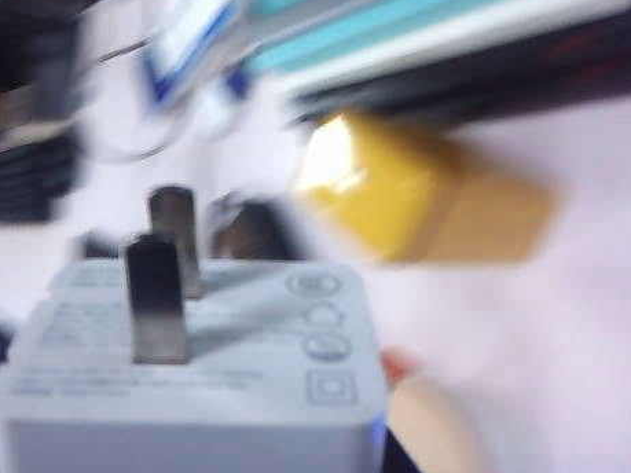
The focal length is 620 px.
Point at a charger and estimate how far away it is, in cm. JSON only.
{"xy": [195, 389], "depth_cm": 7.4}
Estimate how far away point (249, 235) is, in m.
0.583
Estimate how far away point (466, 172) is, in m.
0.325
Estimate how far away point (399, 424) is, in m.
0.367
